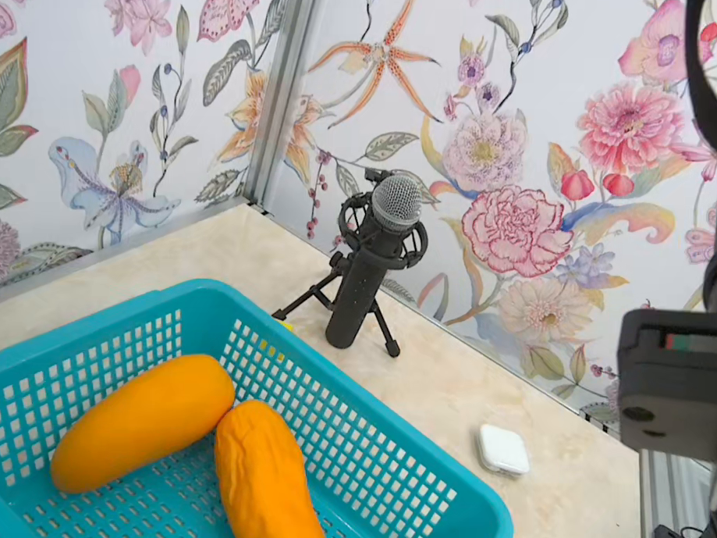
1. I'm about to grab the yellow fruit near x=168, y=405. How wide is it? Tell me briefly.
Close to 0.058 m.
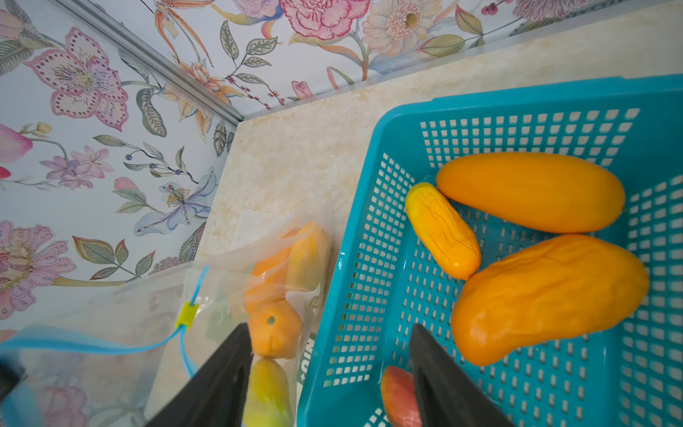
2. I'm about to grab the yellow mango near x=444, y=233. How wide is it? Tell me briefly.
Close to 0.048 m.
